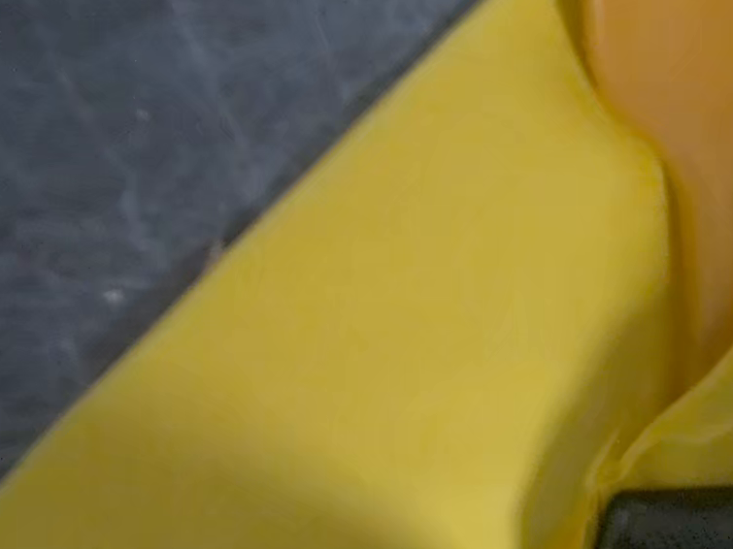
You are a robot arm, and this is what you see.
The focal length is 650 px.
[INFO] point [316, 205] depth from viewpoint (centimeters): 7.0
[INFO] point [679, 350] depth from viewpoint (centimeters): 8.7
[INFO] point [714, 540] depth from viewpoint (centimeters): 7.8
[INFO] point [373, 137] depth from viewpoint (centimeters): 7.1
